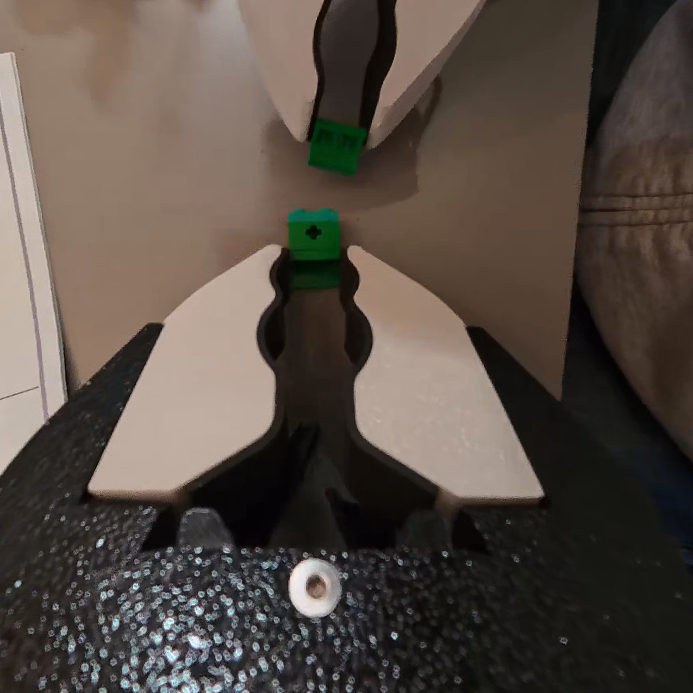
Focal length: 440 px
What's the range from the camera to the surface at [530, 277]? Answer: Estimated at 0.149 meters.
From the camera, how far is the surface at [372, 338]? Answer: The surface at [372, 338] sits about 0.093 meters away.
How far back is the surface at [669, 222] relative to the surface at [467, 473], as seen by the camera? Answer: It's 0.125 meters deeper.
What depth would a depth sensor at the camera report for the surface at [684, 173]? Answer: I'd say 0.190 meters.
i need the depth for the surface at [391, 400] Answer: Approximately 0.081 meters.
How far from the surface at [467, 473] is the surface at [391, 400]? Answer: I'd say 0.017 meters.
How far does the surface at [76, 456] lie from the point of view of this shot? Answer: Roughly 0.067 meters.
